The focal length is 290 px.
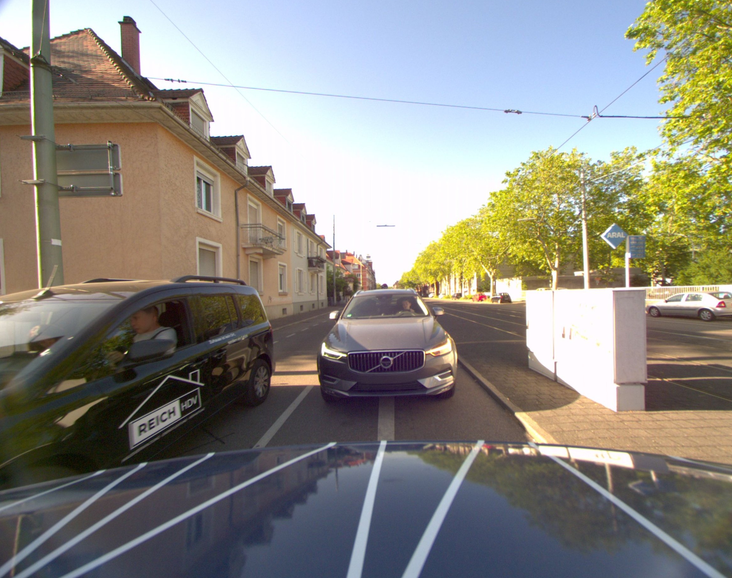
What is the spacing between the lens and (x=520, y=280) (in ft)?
140

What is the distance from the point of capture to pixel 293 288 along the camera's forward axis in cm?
2274

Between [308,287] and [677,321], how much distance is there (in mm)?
25260

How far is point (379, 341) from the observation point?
381cm

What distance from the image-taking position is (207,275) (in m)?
12.5

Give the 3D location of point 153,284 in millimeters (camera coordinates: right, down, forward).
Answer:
(-6809, -128, 9759)

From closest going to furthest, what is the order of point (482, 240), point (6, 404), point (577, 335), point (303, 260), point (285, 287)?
point (6, 404) → point (577, 335) → point (285, 287) → point (303, 260) → point (482, 240)

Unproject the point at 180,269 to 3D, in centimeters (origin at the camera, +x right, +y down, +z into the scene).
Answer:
(-652, -66, 1066)

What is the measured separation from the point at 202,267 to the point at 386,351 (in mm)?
11172

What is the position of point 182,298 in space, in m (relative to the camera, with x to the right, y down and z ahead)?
(-2.00, 0.11, 3.30)

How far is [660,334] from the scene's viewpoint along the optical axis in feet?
28.7

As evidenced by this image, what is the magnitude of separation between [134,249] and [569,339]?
12.0 m

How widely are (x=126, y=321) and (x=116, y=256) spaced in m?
9.50

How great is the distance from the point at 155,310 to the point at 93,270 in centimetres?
974

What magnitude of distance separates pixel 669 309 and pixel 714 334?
7873mm

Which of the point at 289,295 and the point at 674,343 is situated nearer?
the point at 674,343

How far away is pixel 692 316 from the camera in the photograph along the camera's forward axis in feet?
43.7

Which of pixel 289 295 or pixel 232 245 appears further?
pixel 289 295

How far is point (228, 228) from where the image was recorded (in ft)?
45.5

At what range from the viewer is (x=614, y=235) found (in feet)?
73.4

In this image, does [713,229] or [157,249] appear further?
[713,229]

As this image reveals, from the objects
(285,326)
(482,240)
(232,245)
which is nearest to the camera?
(232,245)

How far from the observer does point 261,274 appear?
17.2 meters
